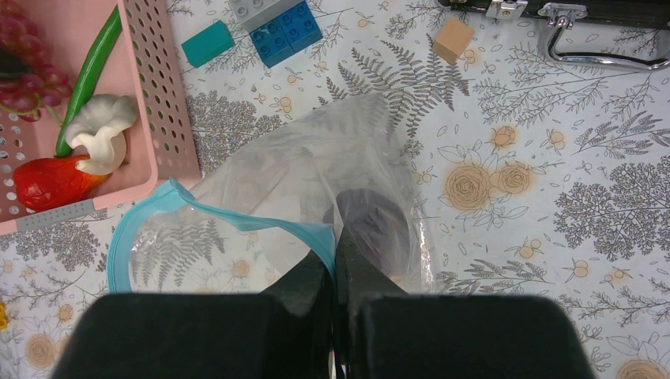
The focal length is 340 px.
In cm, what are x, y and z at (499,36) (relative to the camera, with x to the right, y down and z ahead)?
(14.9, -14.5, 31.3)

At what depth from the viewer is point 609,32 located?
29.7 cm

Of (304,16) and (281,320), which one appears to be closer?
(281,320)

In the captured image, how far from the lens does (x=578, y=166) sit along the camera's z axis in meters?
0.30

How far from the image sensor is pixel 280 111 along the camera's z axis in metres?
0.35

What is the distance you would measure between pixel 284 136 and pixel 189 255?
163 millimetres

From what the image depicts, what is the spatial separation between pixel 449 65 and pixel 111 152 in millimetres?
344

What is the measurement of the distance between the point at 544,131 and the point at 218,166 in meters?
0.31

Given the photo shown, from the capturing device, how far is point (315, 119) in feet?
1.10

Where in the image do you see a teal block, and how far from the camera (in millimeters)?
(207, 43), 347 millimeters

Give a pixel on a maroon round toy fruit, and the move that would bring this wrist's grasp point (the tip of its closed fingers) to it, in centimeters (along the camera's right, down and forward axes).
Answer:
(371, 225), offset (3.2, 1.2, 17.4)

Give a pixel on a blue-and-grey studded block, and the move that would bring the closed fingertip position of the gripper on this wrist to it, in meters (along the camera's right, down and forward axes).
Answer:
(288,28), offset (-0.047, -0.177, 0.176)

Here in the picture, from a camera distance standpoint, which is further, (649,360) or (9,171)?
(9,171)

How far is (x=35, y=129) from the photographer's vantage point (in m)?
0.39

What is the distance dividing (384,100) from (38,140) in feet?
1.31

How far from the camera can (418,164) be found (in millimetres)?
323

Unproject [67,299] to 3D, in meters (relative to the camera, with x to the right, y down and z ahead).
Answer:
(-0.308, 0.121, 0.385)

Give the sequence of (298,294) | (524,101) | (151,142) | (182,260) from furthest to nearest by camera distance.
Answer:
(182,260), (524,101), (151,142), (298,294)

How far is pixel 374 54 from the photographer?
33.1 cm

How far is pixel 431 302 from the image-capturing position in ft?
0.11

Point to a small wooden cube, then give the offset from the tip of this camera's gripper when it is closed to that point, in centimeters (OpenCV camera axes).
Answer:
[453,39], offset (10.2, -15.2, 14.7)
